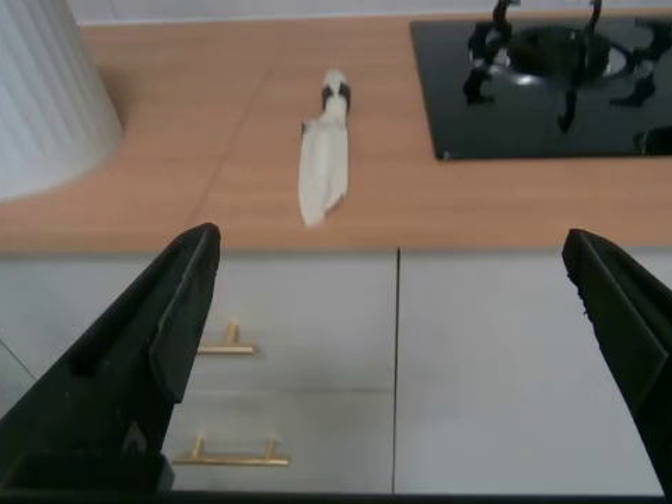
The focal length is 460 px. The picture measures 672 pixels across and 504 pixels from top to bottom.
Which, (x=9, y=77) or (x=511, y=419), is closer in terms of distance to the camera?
(x=9, y=77)

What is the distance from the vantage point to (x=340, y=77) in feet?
1.471

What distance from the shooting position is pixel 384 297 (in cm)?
42.9

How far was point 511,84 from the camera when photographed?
1.514 feet

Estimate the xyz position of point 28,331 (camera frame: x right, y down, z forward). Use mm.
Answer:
(-320, 83, 491)

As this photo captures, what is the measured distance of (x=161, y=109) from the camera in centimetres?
48.2

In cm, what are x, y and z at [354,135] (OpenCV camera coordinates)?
(1.7, -10.8, 42.0)

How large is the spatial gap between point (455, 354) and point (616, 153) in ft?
0.833

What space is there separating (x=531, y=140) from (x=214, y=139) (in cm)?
29.1

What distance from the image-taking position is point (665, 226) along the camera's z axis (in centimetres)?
33.1

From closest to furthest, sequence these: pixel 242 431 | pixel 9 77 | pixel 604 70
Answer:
pixel 9 77 → pixel 604 70 → pixel 242 431

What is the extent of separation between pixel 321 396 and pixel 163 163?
0.327 metres

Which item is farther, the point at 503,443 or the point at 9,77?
the point at 503,443

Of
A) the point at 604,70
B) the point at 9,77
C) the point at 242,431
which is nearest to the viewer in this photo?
the point at 9,77

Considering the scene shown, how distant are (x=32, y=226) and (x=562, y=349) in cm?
51.2

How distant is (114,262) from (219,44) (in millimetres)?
343

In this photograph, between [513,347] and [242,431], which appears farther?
[242,431]

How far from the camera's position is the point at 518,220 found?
0.346 metres

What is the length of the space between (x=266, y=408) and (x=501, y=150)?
423 millimetres

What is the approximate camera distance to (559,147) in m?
0.391

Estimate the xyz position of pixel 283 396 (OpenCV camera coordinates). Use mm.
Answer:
(-65, 179, 568)

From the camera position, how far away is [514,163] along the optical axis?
1.268ft

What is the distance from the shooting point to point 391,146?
409mm
